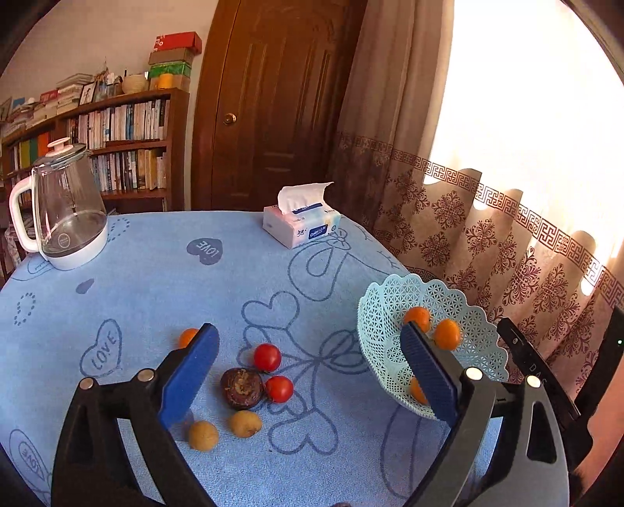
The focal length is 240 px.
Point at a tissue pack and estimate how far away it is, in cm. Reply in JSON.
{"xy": [302, 217], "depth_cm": 42.2}
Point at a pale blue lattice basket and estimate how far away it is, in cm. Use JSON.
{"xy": [382, 309], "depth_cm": 30.0}
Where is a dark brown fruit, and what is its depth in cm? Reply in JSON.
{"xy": [241, 384], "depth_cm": 18.7}
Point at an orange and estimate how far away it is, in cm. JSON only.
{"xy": [447, 335], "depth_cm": 26.4}
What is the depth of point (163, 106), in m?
0.83
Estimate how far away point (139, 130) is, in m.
0.85
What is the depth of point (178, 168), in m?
1.07
